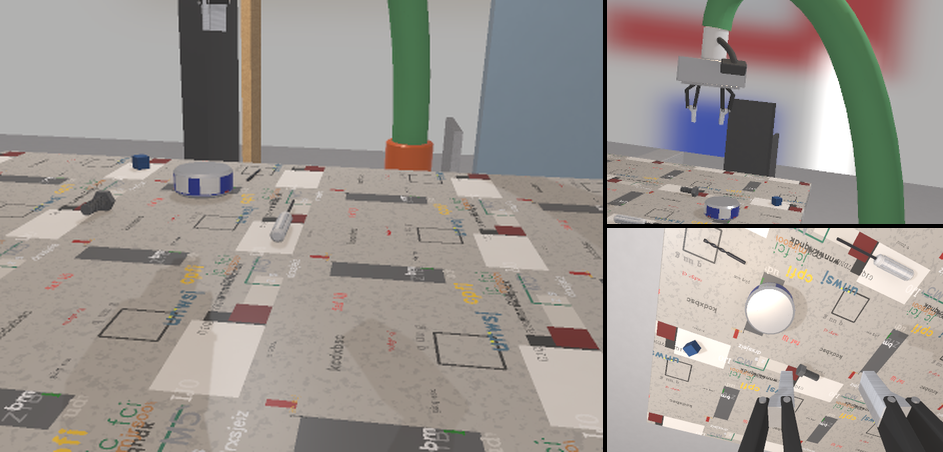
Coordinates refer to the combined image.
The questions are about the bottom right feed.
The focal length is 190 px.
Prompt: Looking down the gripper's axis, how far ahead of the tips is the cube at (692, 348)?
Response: The gripper's remaining advance to be level with the cube at (692, 348) is 20.2 cm.

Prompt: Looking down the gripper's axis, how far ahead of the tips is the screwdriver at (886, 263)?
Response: The gripper's remaining advance to be level with the screwdriver at (886, 263) is 21.0 cm.

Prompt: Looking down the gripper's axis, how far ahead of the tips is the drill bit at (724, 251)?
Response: The gripper's remaining advance to be level with the drill bit at (724, 251) is 22.0 cm.

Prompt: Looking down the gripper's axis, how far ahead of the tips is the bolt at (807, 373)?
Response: The gripper's remaining advance to be level with the bolt at (807, 373) is 20.7 cm.

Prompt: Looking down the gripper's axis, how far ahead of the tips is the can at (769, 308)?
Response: The gripper's remaining advance to be level with the can at (769, 308) is 19.0 cm.

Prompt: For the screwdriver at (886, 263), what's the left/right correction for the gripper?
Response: In the left-right direction, the screwdriver at (886, 263) is displaced from the claw by 12.7 cm to the right.

